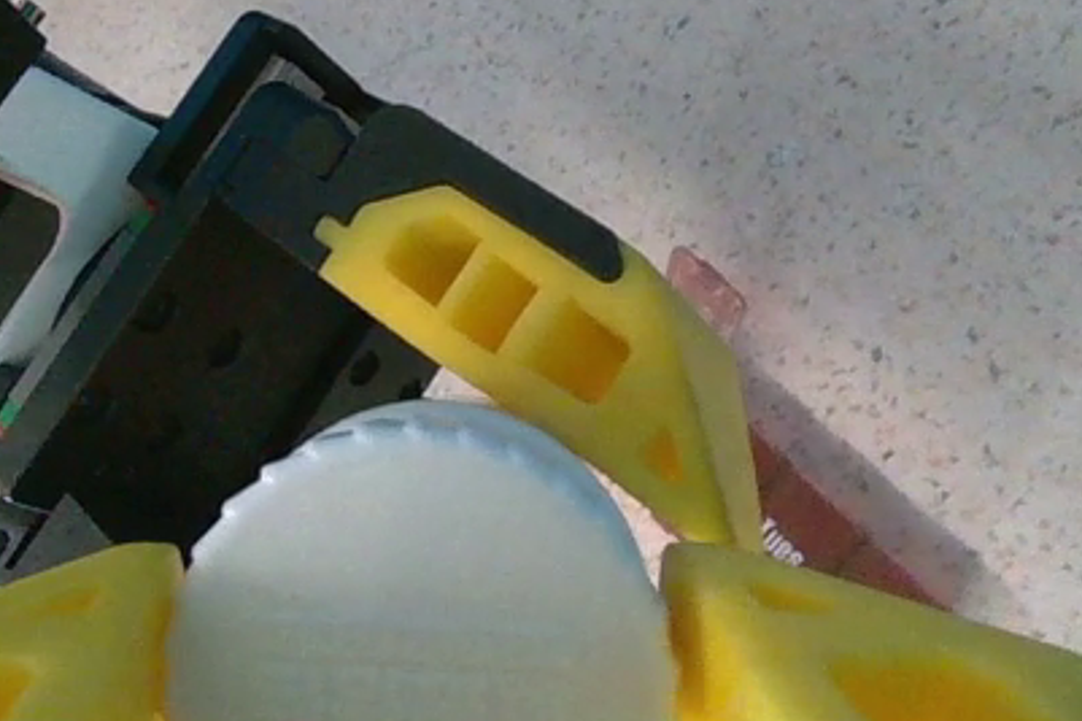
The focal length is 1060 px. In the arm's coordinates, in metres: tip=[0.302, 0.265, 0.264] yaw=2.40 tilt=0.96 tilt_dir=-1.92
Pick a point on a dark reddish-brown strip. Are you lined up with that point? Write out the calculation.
Dark reddish-brown strip: pixel (818, 527)
Spot straight below the gripper: (421, 597)
Offset right in the image ≈ -0.002 m
Offset up in the image ≈ 0.025 m
Image right, in the arm's axes = (cos(yaw), sin(yaw)) = (cos(2.40), sin(2.40)) = (-0.737, 0.675)
Image up, in the arm's axes = (-sin(yaw), cos(yaw)) = (-0.675, -0.737)
Move = offset right · image right + offset up · image up = -0.002 · (-0.737, 0.675) + 0.025 · (-0.675, -0.737) = (-0.015, -0.020) m
Target = tip + move = (0.302, 0.265) + (-0.015, -0.020) = (0.287, 0.245) m
Length of the move = √((-0.015)² + (-0.020)²) = 0.025 m
Lined up (within 0.02 m)? 0.025 ≥ 0.02, so no
